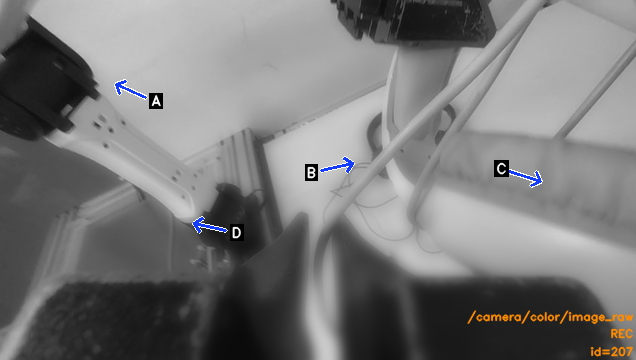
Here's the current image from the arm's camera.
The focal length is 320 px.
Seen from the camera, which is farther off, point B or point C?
point B

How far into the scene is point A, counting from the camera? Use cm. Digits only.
63.2

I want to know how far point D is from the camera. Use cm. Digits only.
46.9

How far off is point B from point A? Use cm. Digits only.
49.0

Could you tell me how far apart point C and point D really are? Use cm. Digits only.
45.9

